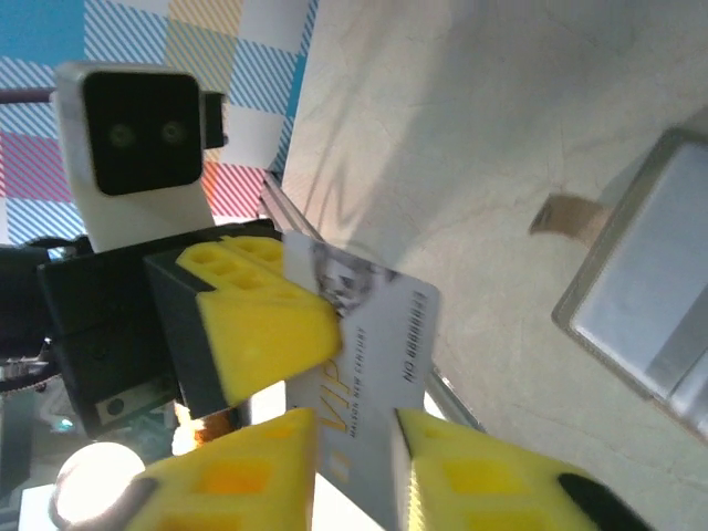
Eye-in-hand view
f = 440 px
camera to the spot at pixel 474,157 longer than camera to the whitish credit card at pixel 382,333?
yes

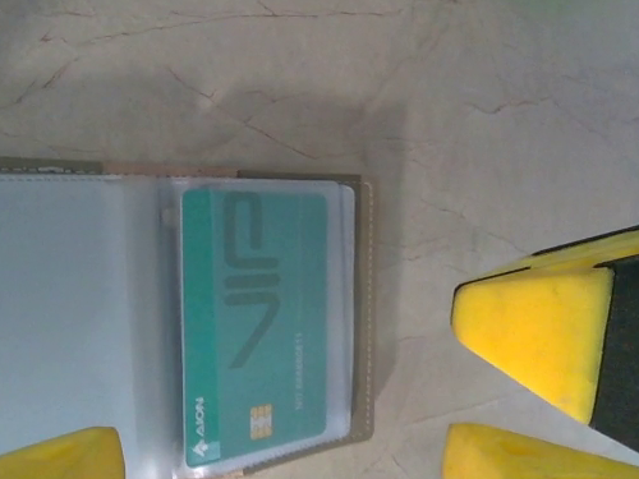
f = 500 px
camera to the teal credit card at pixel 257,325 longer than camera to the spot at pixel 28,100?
yes

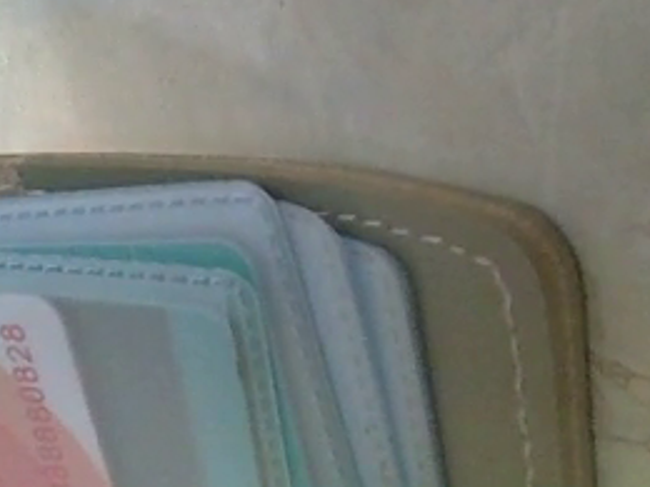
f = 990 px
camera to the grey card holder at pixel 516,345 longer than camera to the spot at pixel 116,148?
no

